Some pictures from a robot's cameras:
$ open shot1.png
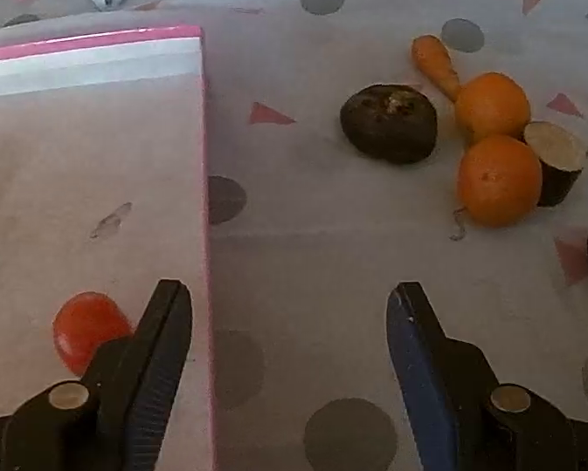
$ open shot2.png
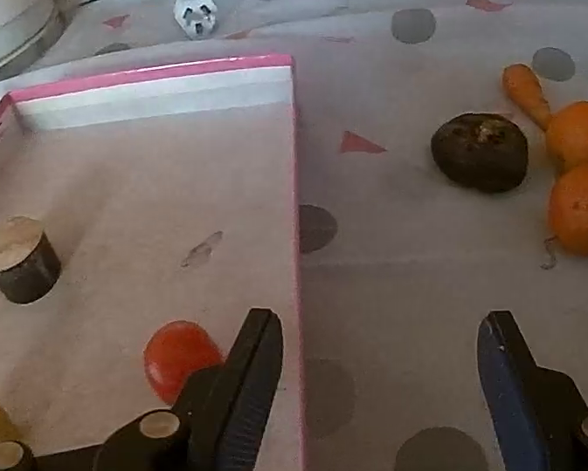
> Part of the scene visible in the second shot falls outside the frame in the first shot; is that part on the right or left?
left
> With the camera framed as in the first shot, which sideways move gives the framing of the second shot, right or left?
left
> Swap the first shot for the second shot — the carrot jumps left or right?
right
